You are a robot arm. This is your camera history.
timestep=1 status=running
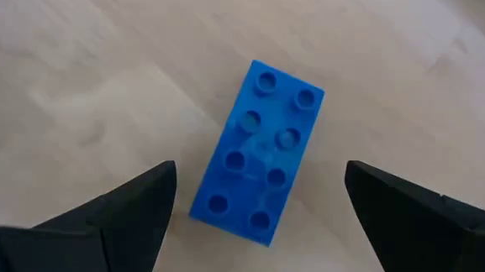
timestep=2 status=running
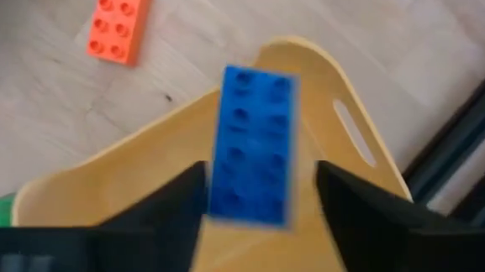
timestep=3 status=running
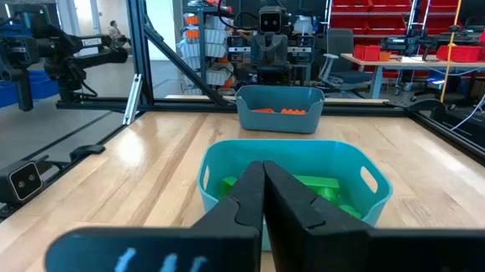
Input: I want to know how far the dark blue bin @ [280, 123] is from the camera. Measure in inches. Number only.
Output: 23.3
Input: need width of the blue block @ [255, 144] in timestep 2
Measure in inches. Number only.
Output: 1.2
